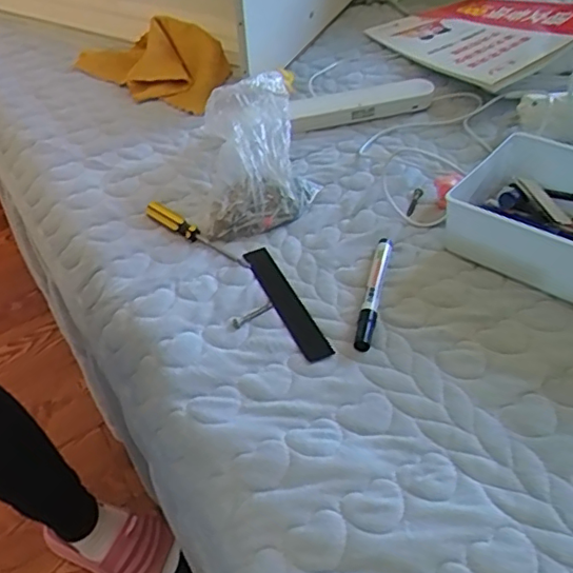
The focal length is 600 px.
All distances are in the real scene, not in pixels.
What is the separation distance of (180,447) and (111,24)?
783 mm

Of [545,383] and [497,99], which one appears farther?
[497,99]

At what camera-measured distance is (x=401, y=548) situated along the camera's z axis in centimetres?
36.7

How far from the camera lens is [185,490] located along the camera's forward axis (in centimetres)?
43.9

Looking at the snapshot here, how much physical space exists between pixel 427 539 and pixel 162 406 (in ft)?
0.713

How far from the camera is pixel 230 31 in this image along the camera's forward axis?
86.4 centimetres

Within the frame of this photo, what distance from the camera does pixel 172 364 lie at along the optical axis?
0.485 m

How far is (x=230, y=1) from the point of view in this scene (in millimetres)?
858

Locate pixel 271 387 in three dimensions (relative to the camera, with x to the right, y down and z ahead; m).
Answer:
(-0.012, 0.078, 0.468)

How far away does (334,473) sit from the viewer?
1.337 ft

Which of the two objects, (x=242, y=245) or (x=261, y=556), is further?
(x=242, y=245)

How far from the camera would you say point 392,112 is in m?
0.750

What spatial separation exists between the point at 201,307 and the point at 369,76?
0.455 meters

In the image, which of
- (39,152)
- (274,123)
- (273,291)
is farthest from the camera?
(39,152)

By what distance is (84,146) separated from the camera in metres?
0.725

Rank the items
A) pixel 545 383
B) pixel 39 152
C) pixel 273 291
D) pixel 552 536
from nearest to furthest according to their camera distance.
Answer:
pixel 552 536
pixel 545 383
pixel 273 291
pixel 39 152

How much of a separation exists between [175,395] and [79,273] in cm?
19.7

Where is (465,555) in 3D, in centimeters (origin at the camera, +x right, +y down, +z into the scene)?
(10.8, 16.4, 36.5)

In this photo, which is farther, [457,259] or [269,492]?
[457,259]

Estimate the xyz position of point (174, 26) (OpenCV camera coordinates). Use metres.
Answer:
(-0.159, -0.368, 0.851)

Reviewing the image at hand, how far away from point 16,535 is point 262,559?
616 millimetres

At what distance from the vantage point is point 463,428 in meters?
0.431

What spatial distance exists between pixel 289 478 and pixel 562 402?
21.1 cm
